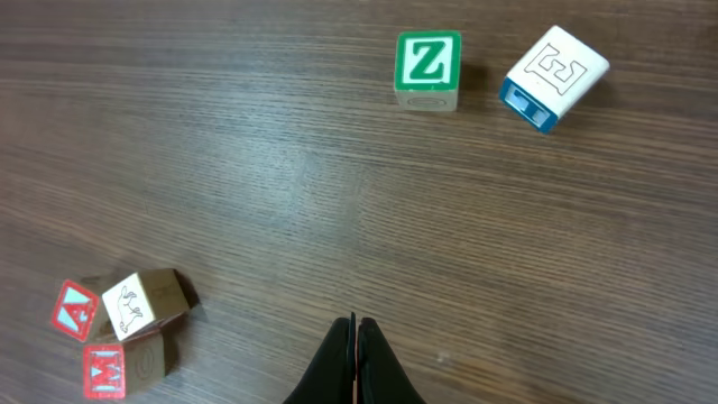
Q: Judging by the image, how wide do you think the green-printed cube is in centimeters?
A: 3.0cm.
